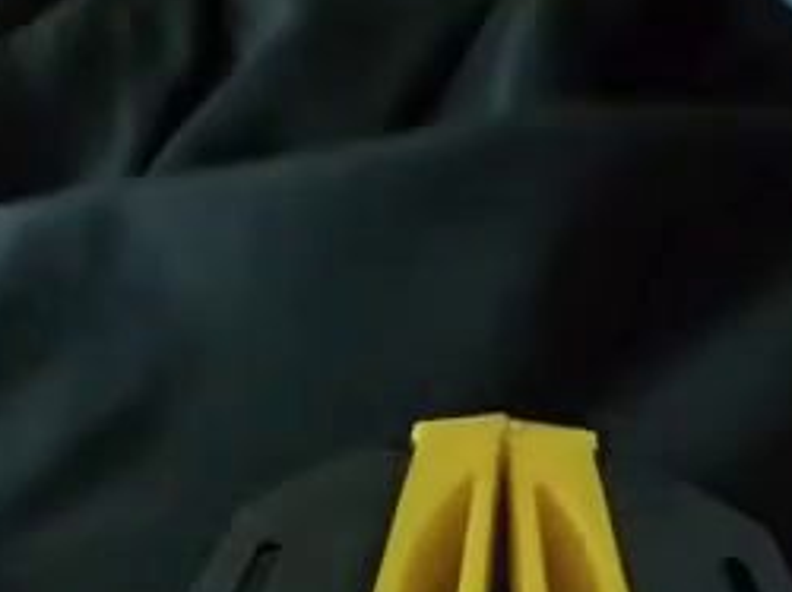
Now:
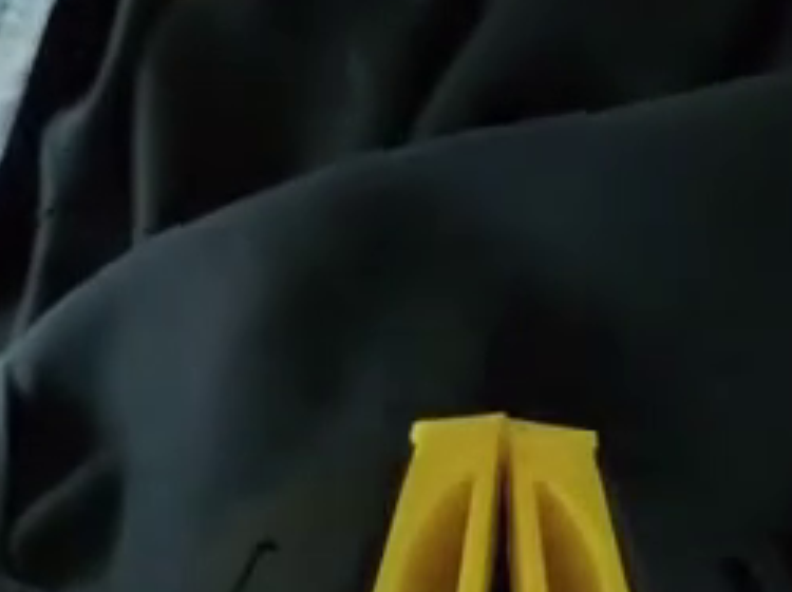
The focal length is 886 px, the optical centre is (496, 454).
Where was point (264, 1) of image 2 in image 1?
[64, 52]
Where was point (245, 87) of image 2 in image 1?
[37, 122]
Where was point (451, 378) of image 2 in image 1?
[108, 373]
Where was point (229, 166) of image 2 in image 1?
[14, 188]
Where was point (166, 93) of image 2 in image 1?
out of view
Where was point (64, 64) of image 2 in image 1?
out of view
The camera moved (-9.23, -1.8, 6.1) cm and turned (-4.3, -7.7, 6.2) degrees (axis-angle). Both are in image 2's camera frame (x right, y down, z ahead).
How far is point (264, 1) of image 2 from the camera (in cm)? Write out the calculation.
In image 1: (64, 52)
Lens distortion: too large to triangulate
Estimated depth ≈ 36.4 cm
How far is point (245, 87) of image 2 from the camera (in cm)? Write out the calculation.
In image 1: (37, 122)
Lens distortion: too large to triangulate
Estimated depth ≈ 37.0 cm
